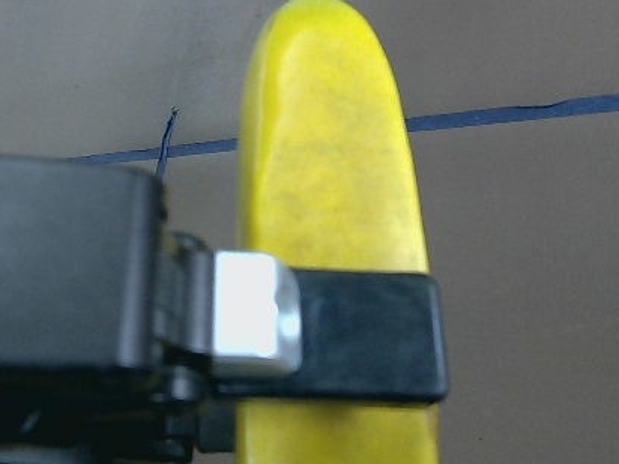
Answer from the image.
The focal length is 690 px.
[request] Let me know whether the surface at (176, 150) is farther from the camera than 1100 mm. Yes or no?
[reply] no
[request] is the surface at (418, 391) further away than 70 mm from cam
Yes or no?
[reply] yes
[request] quick check: the surface at (332, 452) or the surface at (541, 271) closer to cam?
[reply] the surface at (332, 452)
[request] What's the camera's distance to the surface at (80, 385)?
[reply] 87 mm
[request] What's farther from the viewpoint: the surface at (344, 403) or the surface at (218, 232)?
[reply] the surface at (218, 232)
[request] What's the 3D distance the surface at (176, 150) to the surface at (80, 385)?
[reply] 488 mm
[request] What's the as-the-crow-flies distance from the surface at (344, 403) to the surface at (418, 391)?
[reply] 11 mm
